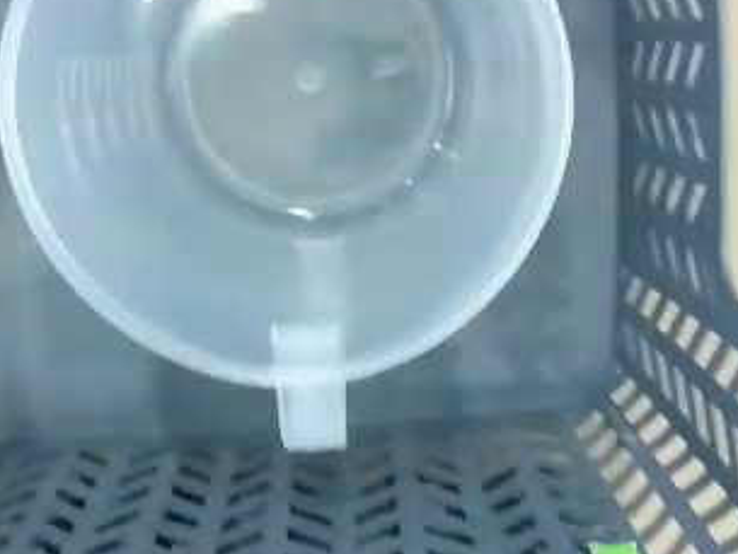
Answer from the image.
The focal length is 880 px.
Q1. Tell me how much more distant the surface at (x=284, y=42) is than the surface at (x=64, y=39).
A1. It's 9.1 cm farther away.

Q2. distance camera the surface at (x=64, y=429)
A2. I'd estimate 27.0 cm.

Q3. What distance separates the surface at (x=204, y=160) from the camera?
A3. The surface at (x=204, y=160) sits about 25.2 cm away.

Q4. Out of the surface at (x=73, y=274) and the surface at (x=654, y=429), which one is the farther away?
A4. The surface at (x=654, y=429), by depth.

